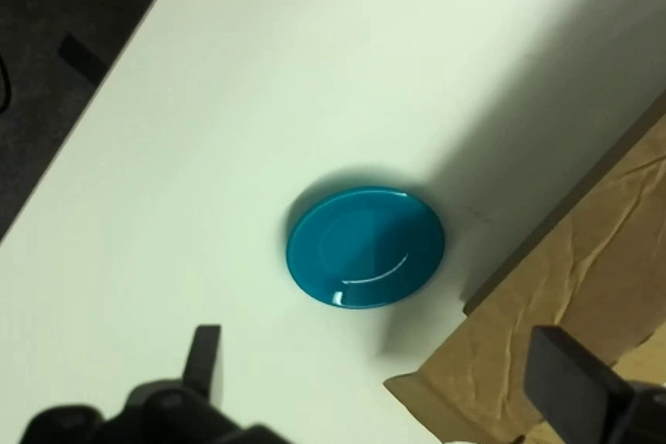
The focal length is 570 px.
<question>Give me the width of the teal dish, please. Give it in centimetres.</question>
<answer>10.2 cm</answer>
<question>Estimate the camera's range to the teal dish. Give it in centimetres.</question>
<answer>36.9 cm</answer>
